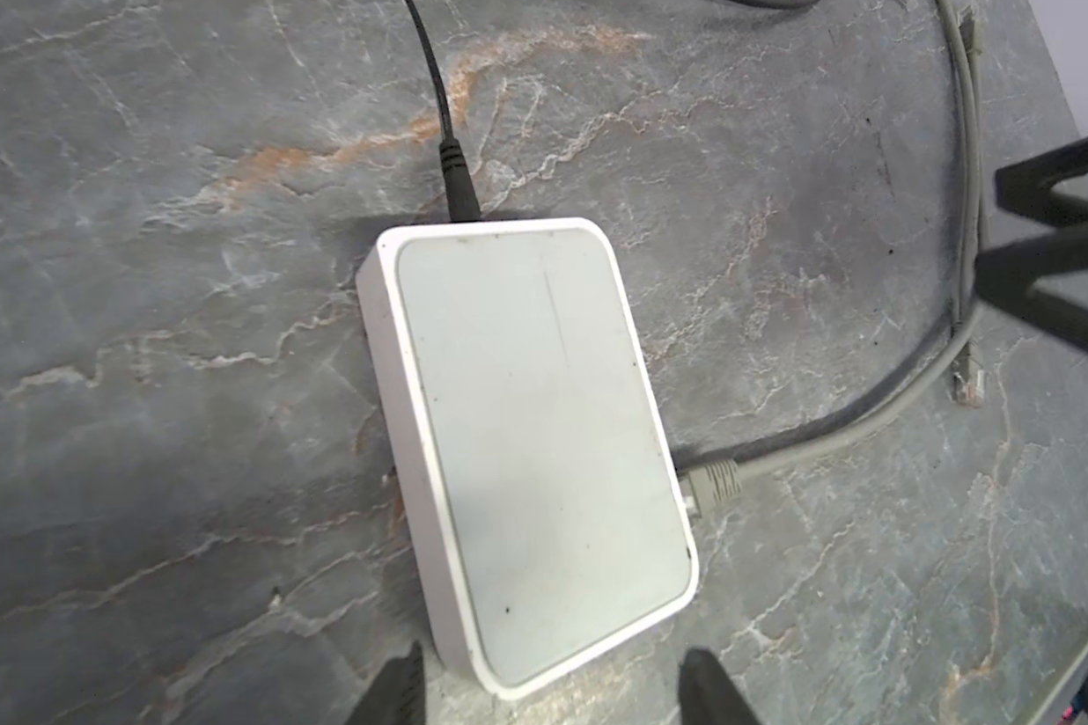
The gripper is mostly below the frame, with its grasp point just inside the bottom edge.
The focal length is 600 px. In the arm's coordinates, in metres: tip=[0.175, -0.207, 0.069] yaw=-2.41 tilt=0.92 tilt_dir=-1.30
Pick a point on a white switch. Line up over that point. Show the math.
White switch: at (533, 437)
Where the gripper would land: (407, 654)
Error right in the image ≈ 0.020 m
Error up in the image ≈ 0.046 m
Image right, in the arm's axes = (cos(yaw), sin(yaw)) = (cos(-2.41), sin(-2.41)) = (-0.744, -0.668)
Image up, in the arm's axes = (-sin(yaw), cos(yaw)) = (0.668, -0.744)
Move = error right * image right + error up * image up = 0.020 * (-0.744, -0.668) + 0.046 * (0.668, -0.744) = (0.016, -0.048) m
Target = tip + move = (0.175, -0.207) + (0.016, -0.048) = (0.191, -0.255) m
Length of the move = sqrt(0.016^2 + (-0.048)^2) = 0.051 m
Already lined up (within 0.02 m)? 0.051 >= 0.02, so no
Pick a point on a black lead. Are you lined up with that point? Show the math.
Black lead: at (448, 116)
Where the gripper would land: (407, 654)
Error right in the image ≈ 0.001 m
Error up in the image ≈ 0.140 m
Image right, in the arm's axes = (cos(yaw), sin(yaw)) = (cos(-2.41), sin(-2.41)) = (-0.744, -0.668)
Image up, in the arm's axes = (-sin(yaw), cos(yaw)) = (0.668, -0.744)
Move = error right * image right + error up * image up = 0.001 * (-0.744, -0.668) + 0.140 * (0.668, -0.744) = (0.093, -0.105) m
Target = tip + move = (0.175, -0.207) + (0.093, -0.105) = (0.268, -0.312) m
Length of the move = sqrt(0.093^2 + (-0.105)^2) = 0.140 m
Lined up (within 0.02 m)? 0.140 >= 0.02, so no
